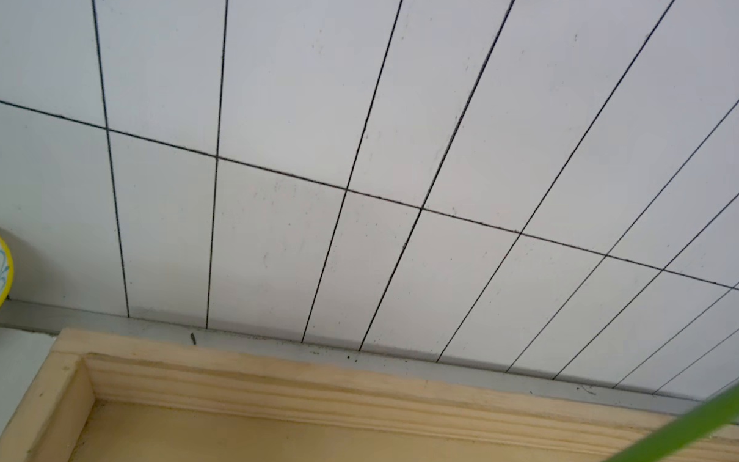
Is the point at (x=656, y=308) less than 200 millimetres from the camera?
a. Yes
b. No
b. No
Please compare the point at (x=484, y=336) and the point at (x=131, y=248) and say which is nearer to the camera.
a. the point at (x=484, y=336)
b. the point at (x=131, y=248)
b. the point at (x=131, y=248)
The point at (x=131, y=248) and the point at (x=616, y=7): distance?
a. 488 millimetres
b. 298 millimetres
b. 298 millimetres
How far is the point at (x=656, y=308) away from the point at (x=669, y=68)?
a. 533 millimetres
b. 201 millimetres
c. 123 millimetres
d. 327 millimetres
b. 201 millimetres
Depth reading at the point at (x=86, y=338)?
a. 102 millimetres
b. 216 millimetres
b. 216 millimetres
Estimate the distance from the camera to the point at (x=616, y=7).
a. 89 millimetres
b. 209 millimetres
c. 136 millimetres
b. 209 millimetres
